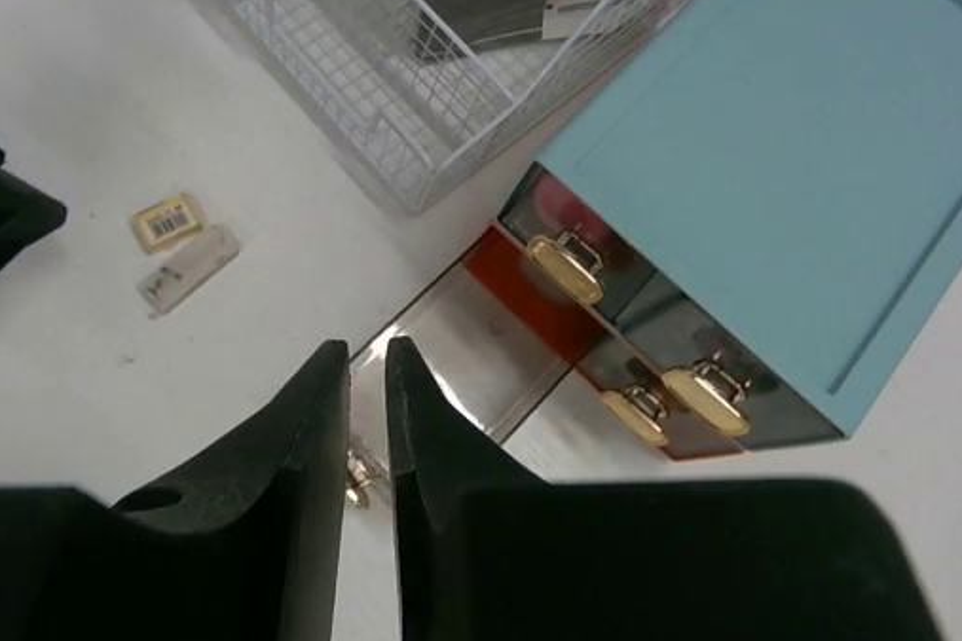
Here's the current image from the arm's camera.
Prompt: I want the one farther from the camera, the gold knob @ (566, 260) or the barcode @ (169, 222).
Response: I think the barcode.

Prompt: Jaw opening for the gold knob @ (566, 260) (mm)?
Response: Just about 21 mm.

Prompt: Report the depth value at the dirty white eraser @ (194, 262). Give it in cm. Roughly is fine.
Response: The camera is 41 cm from the dirty white eraser @ (194, 262).

